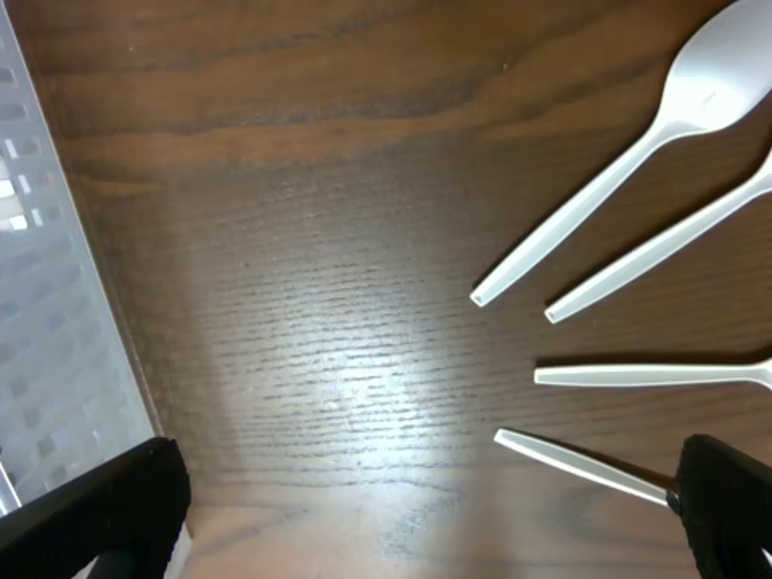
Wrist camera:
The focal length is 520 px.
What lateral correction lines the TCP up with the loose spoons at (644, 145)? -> Right by 3.5 in.
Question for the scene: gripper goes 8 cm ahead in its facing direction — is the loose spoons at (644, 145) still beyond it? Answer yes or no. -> Yes.
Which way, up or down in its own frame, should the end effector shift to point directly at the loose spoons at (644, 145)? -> Up.
